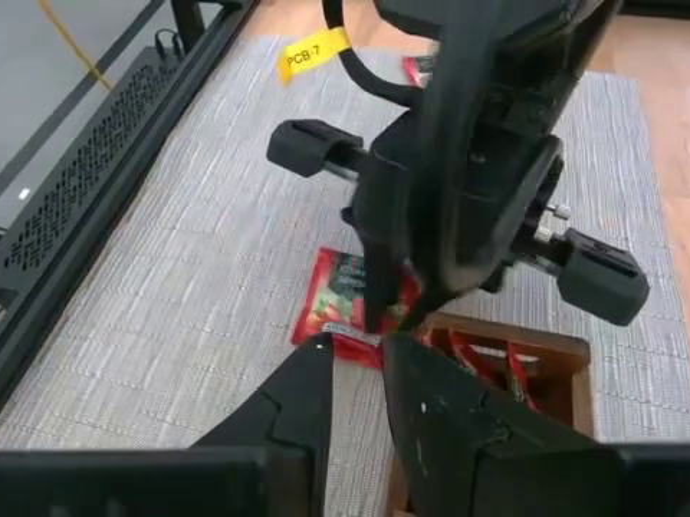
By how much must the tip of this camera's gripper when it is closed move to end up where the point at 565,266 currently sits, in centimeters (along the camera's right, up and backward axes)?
(9.9, 1.7, -11.2)

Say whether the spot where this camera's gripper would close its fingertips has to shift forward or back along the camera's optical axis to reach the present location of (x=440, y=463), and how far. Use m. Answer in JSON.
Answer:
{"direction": "back", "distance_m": 0.038}

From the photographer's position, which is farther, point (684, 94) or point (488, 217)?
point (684, 94)

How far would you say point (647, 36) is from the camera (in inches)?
17.53

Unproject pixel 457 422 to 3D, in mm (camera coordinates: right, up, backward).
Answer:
(15, -23, -65)

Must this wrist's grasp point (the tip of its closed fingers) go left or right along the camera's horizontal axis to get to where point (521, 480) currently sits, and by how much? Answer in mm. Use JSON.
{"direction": "right", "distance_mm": 17}

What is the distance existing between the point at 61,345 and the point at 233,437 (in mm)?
260

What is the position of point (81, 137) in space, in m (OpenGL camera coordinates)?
(-0.458, 0.211, -0.772)

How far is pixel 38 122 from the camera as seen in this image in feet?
5.438

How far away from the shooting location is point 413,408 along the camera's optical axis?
0.083 m

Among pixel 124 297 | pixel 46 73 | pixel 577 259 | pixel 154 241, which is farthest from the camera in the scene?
pixel 46 73

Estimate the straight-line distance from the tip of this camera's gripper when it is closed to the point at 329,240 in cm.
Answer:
20.4

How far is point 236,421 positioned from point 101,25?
2.507 metres

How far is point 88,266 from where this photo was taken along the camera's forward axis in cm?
29.4

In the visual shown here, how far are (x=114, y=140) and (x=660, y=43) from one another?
0.760 metres

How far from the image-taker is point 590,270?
0.214 meters

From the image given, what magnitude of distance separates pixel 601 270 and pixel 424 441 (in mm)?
169

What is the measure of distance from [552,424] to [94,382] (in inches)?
10.19

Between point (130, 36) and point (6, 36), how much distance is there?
0.592 metres

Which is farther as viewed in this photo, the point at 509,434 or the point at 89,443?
the point at 89,443

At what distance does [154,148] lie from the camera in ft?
1.143

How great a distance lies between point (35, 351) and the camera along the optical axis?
0.855 ft

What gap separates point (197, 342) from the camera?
0.879 ft

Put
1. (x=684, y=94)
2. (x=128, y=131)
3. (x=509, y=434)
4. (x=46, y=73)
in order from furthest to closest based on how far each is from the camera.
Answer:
(x=46, y=73) → (x=128, y=131) → (x=684, y=94) → (x=509, y=434)

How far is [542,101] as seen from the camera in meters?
0.186

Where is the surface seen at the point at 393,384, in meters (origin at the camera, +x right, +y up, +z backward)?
(0.009, -0.025, -0.095)
